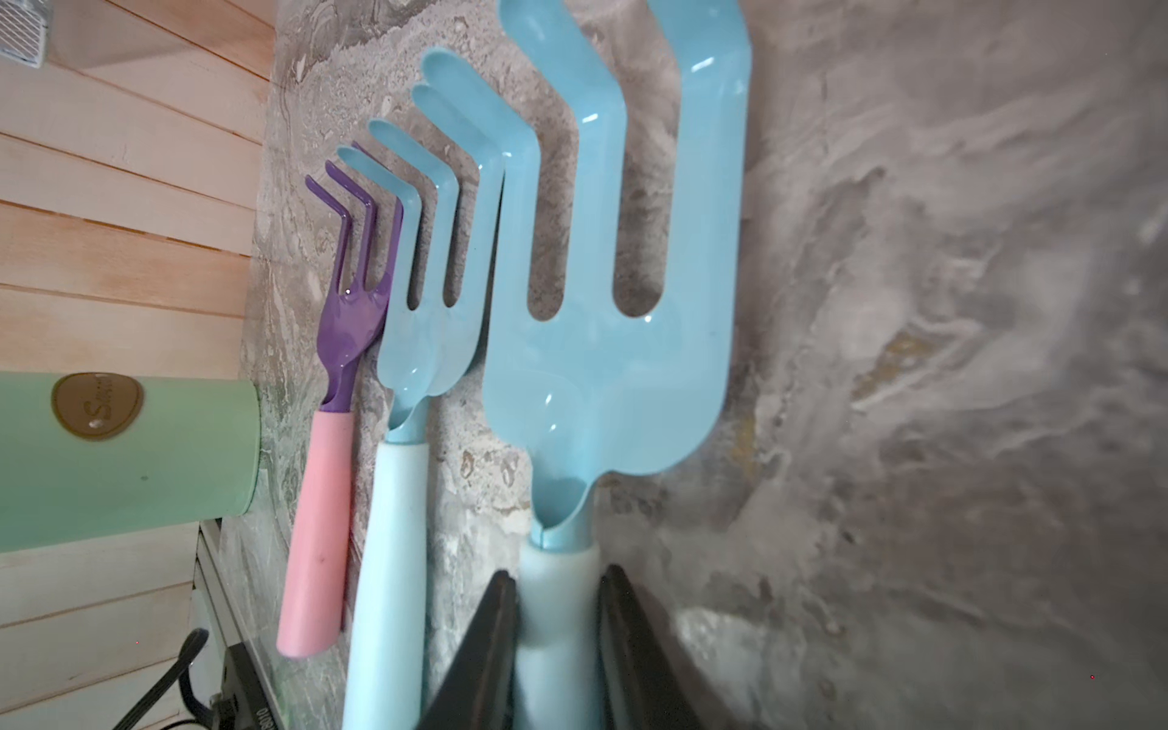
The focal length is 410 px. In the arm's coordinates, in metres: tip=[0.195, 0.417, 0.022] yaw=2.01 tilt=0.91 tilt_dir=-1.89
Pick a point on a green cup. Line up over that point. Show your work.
Green cup: at (126, 461)
Going straight down, the gripper lands at: (593, 578)
Gap right in the picture ≈ -0.321 m
Gap up in the picture ≈ 0.005 m
Picture right, in the arm's axes = (cos(yaw), sin(yaw)) = (cos(2.01), sin(2.01)) = (-0.425, 0.905)
Picture up, in the arm's axes = (-sin(yaw), cos(yaw)) = (-0.905, -0.425)
Move = gap right × picture right + gap up × picture up = -0.321 × (-0.425, 0.905) + 0.005 × (-0.905, -0.425) = (0.132, -0.293) m
New position = tip + move = (0.195, 0.417) + (0.132, -0.293) = (0.327, 0.124) m
Distance to move = √(0.132² + (-0.293)²) = 0.321 m
Already lined up (within 0.02 m)? 0.321 ≥ 0.02, so no
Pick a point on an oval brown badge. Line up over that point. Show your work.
Oval brown badge: at (96, 404)
Going straight down, the gripper lands at: (593, 578)
Gap right in the picture ≈ -0.333 m
Gap up in the picture ≈ 0.039 m
Picture right, in the arm's axes = (cos(yaw), sin(yaw)) = (cos(2.01), sin(2.01)) = (-0.425, 0.905)
Picture up, in the arm's axes = (-sin(yaw), cos(yaw)) = (-0.905, -0.425)
Move = gap right × picture right + gap up × picture up = -0.333 × (-0.425, 0.905) + 0.039 × (-0.905, -0.425) = (0.106, -0.318) m
New position = tip + move = (0.195, 0.417) + (0.106, -0.318) = (0.301, 0.099) m
Distance to move = √(0.106² + (-0.318)²) = 0.335 m
Already lined up (within 0.02 m)? 0.335 ≥ 0.02, so no
